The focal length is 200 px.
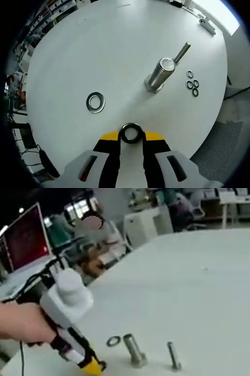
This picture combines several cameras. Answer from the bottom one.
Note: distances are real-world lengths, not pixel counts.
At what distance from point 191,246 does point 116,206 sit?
492.6 cm

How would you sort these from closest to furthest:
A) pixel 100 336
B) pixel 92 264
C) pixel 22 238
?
pixel 100 336 → pixel 22 238 → pixel 92 264

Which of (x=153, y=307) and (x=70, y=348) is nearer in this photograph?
(x=70, y=348)

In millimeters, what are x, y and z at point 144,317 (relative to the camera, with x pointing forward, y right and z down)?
(496, 48, 89)

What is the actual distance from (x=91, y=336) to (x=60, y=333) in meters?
0.21

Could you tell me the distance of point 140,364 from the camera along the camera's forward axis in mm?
352

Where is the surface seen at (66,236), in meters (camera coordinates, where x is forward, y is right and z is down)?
(2.227, -0.658, -0.544)

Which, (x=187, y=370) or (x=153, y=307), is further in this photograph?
(x=153, y=307)

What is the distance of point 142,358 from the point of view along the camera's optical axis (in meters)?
0.35

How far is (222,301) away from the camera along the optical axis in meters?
0.45

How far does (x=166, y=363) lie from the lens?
33.6 centimetres

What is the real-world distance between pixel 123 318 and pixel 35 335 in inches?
11.04

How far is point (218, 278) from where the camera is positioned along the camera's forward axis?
0.55 metres

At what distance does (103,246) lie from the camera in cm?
253.7

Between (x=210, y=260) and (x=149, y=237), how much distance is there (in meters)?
3.09

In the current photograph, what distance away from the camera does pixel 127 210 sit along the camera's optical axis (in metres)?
5.37

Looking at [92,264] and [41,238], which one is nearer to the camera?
[41,238]

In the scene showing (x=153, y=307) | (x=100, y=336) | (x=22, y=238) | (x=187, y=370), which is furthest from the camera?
(x=22, y=238)

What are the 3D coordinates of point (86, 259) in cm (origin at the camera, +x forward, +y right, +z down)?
(259.7, -49.0, -30.4)

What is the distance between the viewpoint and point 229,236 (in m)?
0.91

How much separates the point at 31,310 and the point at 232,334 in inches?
14.15

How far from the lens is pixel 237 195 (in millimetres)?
4210

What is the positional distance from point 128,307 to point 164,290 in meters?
0.12
